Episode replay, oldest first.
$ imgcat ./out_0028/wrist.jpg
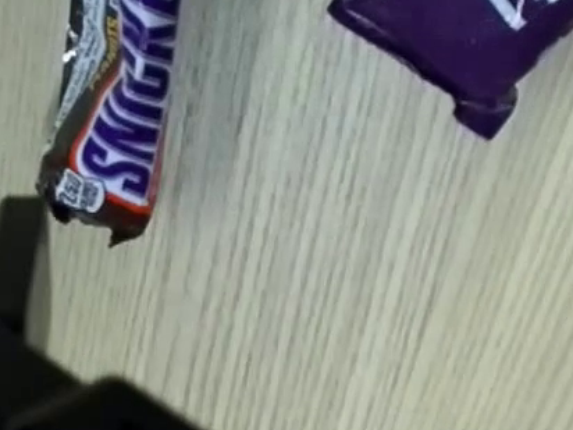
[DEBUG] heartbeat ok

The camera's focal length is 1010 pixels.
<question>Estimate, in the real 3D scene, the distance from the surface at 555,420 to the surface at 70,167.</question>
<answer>0.162 m.</answer>
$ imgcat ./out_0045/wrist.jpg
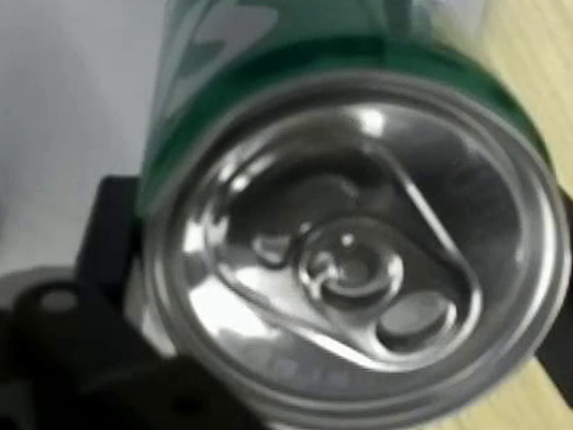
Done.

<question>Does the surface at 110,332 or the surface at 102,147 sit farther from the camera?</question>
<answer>The surface at 102,147.</answer>
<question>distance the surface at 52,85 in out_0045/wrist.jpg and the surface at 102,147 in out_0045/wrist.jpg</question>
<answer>0.026 m.</answer>
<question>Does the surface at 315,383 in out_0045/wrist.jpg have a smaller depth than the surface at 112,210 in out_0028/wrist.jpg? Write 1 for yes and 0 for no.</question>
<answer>1</answer>
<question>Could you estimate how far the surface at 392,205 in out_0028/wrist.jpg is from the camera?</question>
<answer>0.274 m.</answer>
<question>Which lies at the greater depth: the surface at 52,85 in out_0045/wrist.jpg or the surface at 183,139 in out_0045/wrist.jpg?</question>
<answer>The surface at 52,85 in out_0045/wrist.jpg.</answer>
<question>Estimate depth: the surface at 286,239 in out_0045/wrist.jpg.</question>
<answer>0.138 m.</answer>
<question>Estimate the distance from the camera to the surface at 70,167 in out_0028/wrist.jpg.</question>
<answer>0.236 m.</answer>
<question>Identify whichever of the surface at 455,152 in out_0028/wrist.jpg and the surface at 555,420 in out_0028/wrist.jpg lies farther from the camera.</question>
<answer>The surface at 555,420 in out_0028/wrist.jpg.</answer>
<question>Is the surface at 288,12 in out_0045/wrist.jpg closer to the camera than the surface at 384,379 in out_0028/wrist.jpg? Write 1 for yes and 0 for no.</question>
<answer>1</answer>
